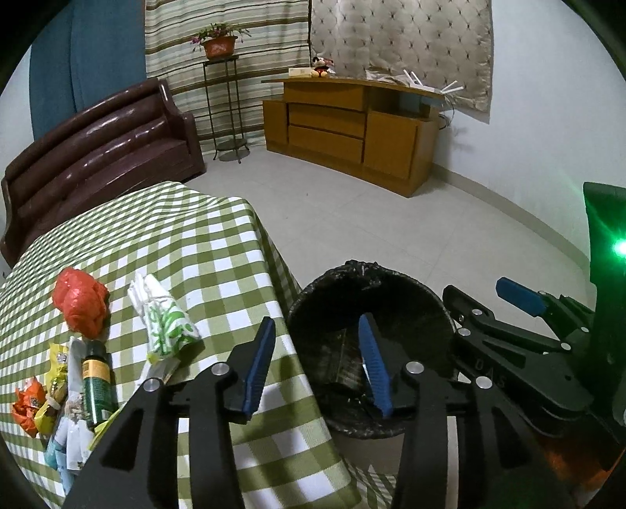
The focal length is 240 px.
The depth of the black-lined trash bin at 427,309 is 0.30 m.
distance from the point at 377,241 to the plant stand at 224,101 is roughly 1.76 m
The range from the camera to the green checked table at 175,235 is 0.21 m.
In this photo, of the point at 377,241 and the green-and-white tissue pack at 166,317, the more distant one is the point at 377,241.
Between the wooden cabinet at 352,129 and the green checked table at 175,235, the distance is 1.41 m.
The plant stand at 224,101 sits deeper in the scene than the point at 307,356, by 1.32 m.
